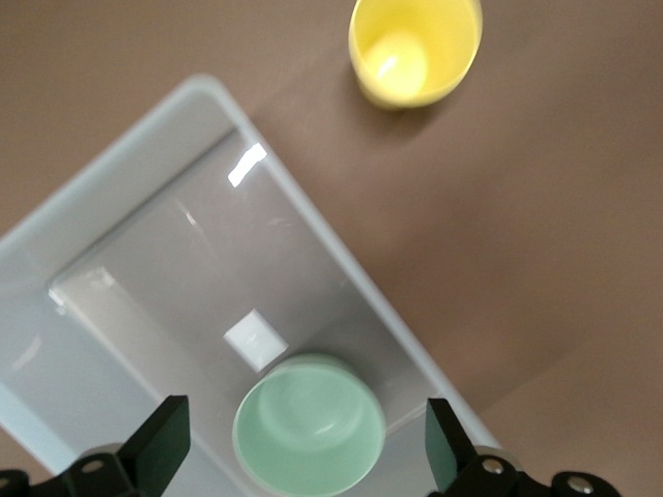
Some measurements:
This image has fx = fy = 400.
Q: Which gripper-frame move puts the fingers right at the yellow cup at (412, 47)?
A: In gripper coordinates, the offset from the fingertips to the yellow cup at (412, 47) is 7.0 centimeters right, 20.6 centimeters up and 15.9 centimeters forward.
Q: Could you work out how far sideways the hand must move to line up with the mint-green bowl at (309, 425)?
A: The left/right displacement of the mint-green bowl at (309, 425) relative to the tool tip is 1.3 centimeters left.
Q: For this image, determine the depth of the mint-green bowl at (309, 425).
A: Relative to the camera, the mint-green bowl at (309, 425) sits at a depth of 36.6 centimeters.
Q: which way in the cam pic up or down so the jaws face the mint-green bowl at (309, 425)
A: Going by the hand-eye camera, the hand must shift toward the mint-green bowl at (309, 425) down.
